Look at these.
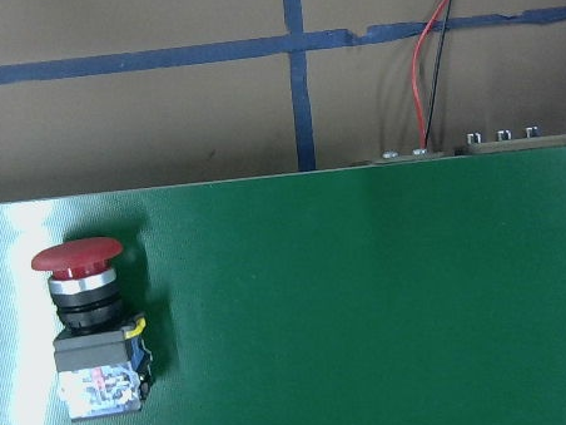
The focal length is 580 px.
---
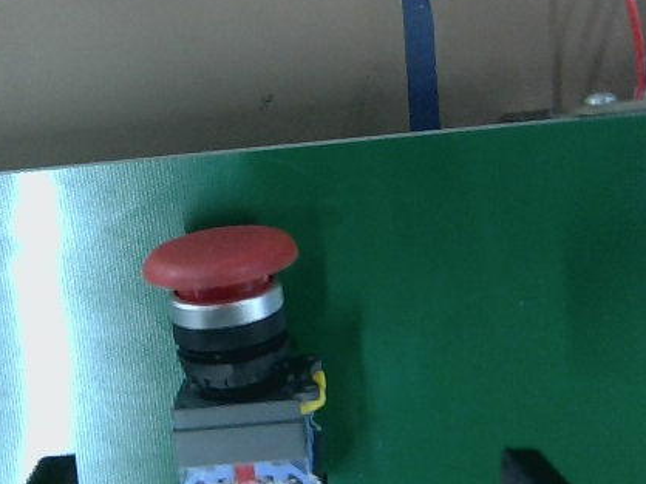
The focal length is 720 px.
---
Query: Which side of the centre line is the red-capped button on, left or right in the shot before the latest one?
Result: Left.
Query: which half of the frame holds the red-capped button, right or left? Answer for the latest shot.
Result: Left.
